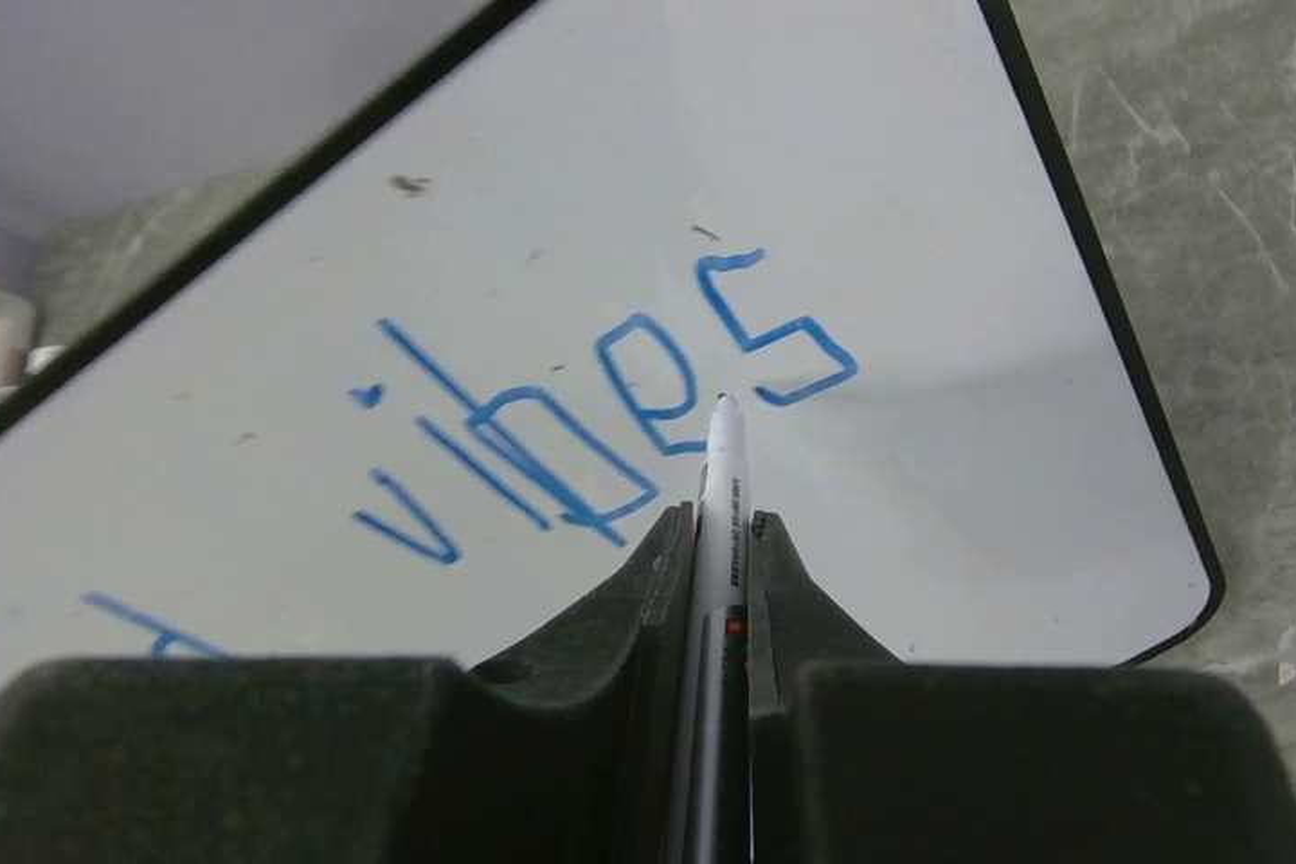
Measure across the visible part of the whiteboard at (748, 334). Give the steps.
Real size: about 25.9 cm
Edges: (76, 352), (1123, 324)
Apparent size = sqrt((1123 - 76)^2 + (352 - 324)^2) = 1047 px
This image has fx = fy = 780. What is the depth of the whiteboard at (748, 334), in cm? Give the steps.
Distance = focal length * real size / apparent size = 780 * 25.9 / 1047 = 19.3 cm
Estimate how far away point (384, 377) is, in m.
0.19
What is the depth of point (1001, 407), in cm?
22.3
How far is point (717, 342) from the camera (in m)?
0.20
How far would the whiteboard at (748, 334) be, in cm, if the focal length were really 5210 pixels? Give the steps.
Distance = focal length * real size / apparent size = 5210 * 25.9 / 1047 = 128.9 cm
